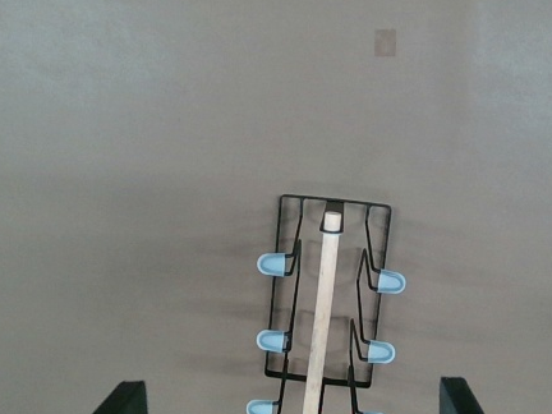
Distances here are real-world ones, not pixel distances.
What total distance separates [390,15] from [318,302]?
32.3 centimetres

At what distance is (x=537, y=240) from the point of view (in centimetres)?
54.8

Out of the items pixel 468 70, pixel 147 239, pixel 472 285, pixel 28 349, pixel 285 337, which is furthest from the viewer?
pixel 28 349

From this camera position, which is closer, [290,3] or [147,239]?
[290,3]

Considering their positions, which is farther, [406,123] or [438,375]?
[438,375]

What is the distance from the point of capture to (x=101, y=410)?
0.14m

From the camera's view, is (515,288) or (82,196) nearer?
(515,288)

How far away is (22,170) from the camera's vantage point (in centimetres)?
62.8

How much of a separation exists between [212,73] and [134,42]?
0.315 ft

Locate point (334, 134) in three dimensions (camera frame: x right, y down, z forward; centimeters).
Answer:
(6.7, -8.3, 56.4)

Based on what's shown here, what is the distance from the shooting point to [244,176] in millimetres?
588

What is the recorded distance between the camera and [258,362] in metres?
0.62

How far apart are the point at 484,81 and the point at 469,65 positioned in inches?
0.96

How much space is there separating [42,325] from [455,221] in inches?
20.84

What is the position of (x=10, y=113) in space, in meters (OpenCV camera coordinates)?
(-0.313, -0.112, 0.618)

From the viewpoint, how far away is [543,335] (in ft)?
1.85

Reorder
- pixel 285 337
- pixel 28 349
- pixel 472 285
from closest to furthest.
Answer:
pixel 285 337 < pixel 472 285 < pixel 28 349

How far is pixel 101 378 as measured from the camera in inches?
25.99

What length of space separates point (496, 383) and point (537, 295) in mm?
121

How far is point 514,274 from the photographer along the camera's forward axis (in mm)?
558

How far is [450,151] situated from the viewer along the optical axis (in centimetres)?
54.7

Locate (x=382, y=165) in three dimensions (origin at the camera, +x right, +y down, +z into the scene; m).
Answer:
(0.123, -0.048, 0.561)

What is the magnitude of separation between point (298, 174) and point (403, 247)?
5.91 inches
